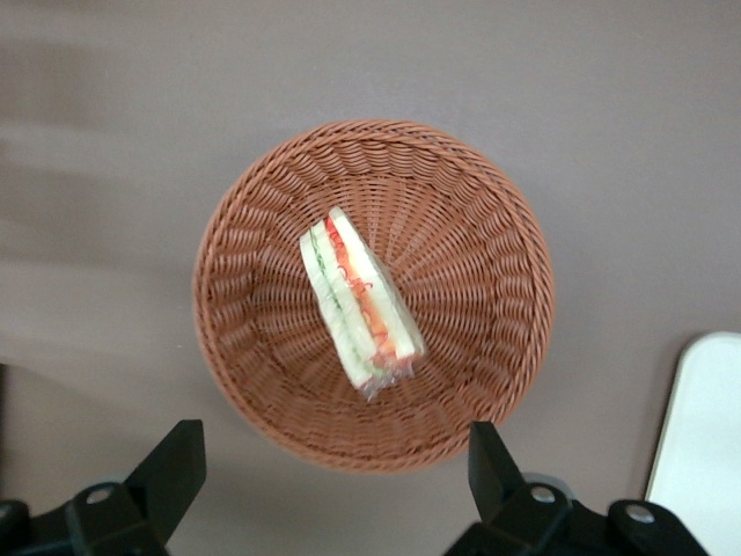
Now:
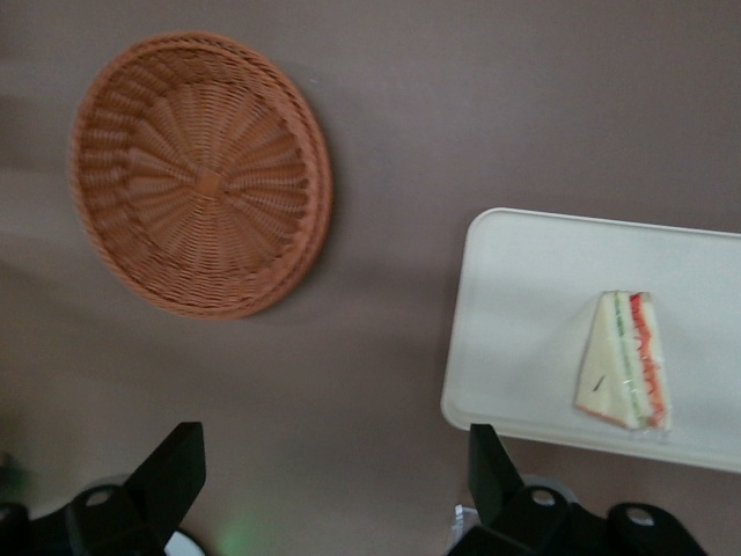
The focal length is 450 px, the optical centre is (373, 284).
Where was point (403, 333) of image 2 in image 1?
[586, 475]
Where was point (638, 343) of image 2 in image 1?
out of view
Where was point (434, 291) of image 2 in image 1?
[629, 427]
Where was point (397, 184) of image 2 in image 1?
[597, 304]
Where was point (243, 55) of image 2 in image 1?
[458, 152]
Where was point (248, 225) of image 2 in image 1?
hidden
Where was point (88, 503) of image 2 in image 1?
on the gripper
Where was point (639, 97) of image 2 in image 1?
out of view
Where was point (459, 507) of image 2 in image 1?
out of view
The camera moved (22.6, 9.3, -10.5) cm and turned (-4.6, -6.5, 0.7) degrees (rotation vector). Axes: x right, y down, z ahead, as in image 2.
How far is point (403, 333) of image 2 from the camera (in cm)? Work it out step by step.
Match in image 1: (586, 475)
Lens distortion: small
Without the rotation = (586, 475) rotated by (4.6, 6.5, -0.7) degrees = (647, 441)
Shift in x = 647 - 403 = 244 px
Pixels from centre = 647 - 373 = 274 px
Depth = (focal length · move right - pixels from centre · move ahead) / shift = (450 · 22.6 - 274 · (-10.5)) / 244 = (10170 - (-2877)) / 244 = 13047 / 244 = 53.5 cm
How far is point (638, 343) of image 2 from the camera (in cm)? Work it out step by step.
Match in image 1: out of view, so can't triangulate
Estimated depth ≈ 44.9 cm
